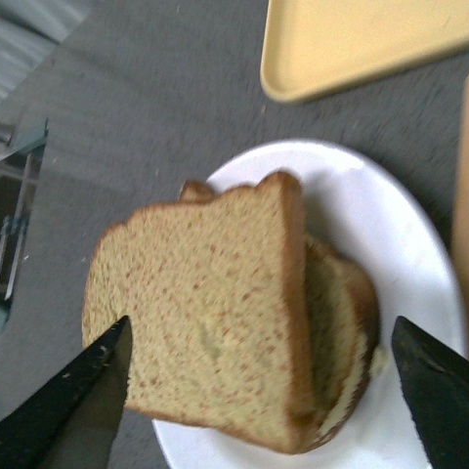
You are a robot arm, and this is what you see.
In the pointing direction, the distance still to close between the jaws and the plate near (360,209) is 7.4 centimetres.
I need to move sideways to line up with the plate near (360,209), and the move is 5.0 centimetres to the right.
